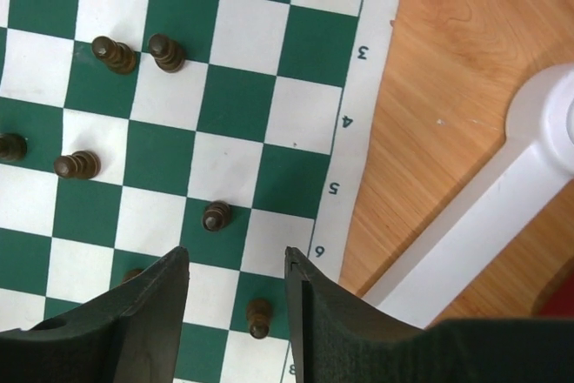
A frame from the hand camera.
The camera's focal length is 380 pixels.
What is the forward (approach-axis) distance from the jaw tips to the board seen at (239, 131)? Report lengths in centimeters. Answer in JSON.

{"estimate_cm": 8.2}

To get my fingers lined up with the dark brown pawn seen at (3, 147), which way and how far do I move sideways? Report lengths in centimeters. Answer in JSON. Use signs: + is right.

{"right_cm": -12.4}

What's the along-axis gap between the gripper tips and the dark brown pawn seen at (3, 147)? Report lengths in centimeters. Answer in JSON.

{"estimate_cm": 6.8}

